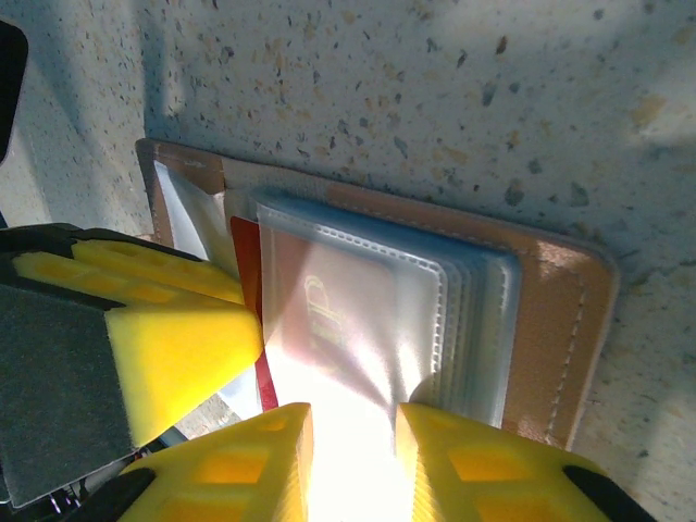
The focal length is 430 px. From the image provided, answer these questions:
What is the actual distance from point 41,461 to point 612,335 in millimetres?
124

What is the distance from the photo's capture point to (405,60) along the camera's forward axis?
7.4 cm

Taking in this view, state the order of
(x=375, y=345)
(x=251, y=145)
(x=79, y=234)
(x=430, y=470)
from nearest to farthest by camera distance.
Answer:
(x=430, y=470) → (x=375, y=345) → (x=251, y=145) → (x=79, y=234)

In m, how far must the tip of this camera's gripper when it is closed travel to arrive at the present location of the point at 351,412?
0.01

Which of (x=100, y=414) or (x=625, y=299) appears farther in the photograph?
(x=100, y=414)

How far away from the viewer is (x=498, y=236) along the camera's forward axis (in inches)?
2.85

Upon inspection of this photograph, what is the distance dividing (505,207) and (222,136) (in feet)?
0.28

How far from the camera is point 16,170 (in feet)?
1.14

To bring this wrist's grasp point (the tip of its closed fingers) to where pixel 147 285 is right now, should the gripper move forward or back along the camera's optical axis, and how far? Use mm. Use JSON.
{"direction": "forward", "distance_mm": 19}

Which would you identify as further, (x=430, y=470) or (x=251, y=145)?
(x=251, y=145)

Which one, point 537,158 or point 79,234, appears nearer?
point 537,158

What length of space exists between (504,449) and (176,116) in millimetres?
130

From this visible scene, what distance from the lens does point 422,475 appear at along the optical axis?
66mm

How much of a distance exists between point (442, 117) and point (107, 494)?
0.08 m

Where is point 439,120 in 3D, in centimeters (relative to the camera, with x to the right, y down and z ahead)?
(1.6, -2.5, 7.4)

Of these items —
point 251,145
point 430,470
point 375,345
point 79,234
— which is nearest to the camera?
point 430,470

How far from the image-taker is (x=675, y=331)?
0.06 metres

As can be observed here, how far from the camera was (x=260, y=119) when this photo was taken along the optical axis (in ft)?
0.35

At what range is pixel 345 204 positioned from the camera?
0.10 m

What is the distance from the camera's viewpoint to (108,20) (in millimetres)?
142

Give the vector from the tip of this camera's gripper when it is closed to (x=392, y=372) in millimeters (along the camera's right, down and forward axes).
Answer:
(8, -12, -4)

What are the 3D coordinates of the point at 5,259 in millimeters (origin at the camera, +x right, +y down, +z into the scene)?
(-84, -1, 103)

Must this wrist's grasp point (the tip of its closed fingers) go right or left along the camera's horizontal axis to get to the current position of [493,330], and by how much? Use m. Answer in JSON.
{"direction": "right", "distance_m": 0.024}

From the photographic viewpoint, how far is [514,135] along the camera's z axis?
66mm

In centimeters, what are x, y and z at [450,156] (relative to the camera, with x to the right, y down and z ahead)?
(1.8, -1.9, 7.5)

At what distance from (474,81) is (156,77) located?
11.0 centimetres
